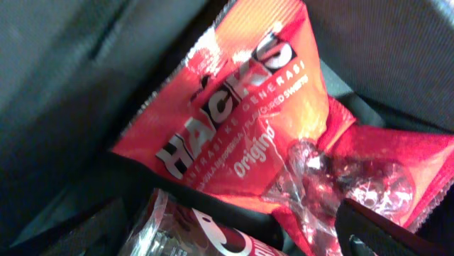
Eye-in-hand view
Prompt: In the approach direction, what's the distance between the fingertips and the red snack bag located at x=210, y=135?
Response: I'd say 0.9 inches.

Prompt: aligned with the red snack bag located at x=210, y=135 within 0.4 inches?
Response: no

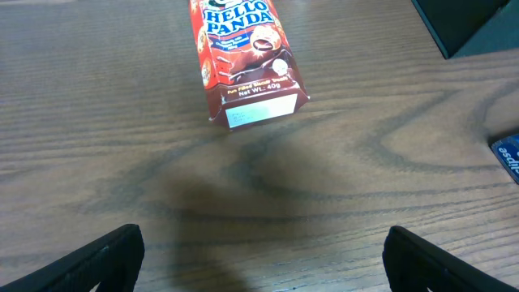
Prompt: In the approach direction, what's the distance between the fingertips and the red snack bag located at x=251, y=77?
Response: I'd say 4.9 inches.

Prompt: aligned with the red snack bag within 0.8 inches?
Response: no

